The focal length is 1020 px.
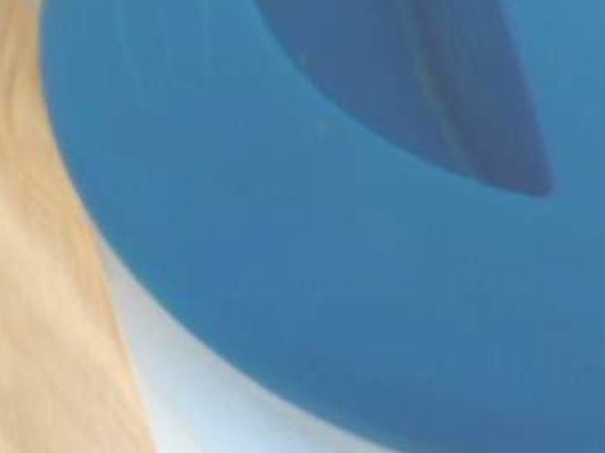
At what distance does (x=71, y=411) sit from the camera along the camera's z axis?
16.45 inches

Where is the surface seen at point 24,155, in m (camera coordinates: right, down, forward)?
(-0.113, -0.029, 0.424)

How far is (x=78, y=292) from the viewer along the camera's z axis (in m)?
0.423

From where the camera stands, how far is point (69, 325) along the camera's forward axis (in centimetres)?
42.1

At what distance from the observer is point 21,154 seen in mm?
424

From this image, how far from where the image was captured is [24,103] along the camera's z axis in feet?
1.401

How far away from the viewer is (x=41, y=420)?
1.363 feet

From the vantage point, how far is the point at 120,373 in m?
0.422

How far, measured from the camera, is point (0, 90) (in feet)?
1.398

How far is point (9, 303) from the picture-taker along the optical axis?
0.418 metres
